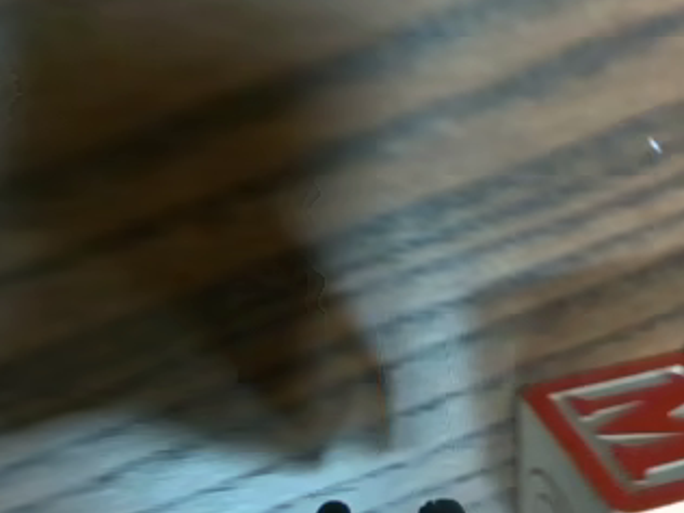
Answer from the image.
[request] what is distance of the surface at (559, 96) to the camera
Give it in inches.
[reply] It's about 3.6 in away.
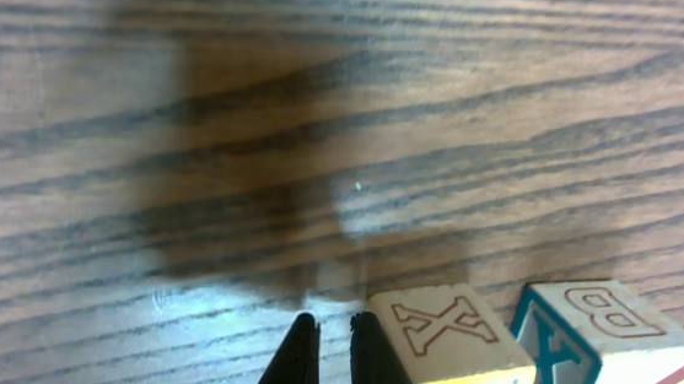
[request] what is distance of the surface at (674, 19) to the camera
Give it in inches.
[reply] It's about 3.7 in away.
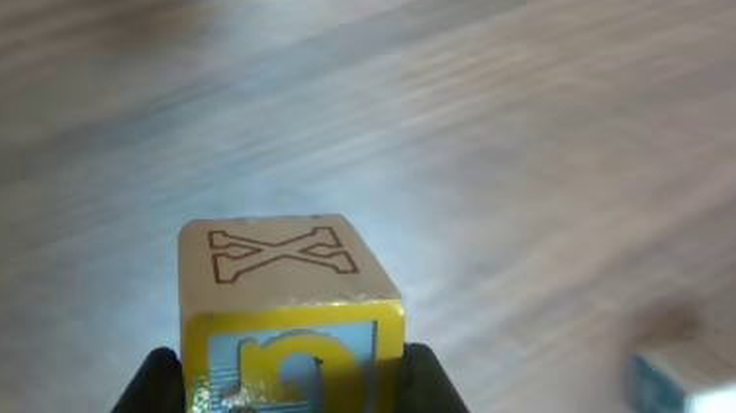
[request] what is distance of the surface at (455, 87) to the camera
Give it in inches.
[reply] It's about 7.3 in away.
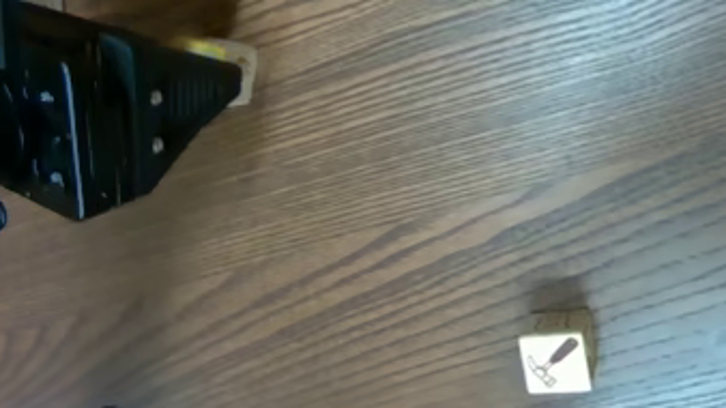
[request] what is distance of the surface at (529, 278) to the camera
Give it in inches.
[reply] It's about 13.5 in away.
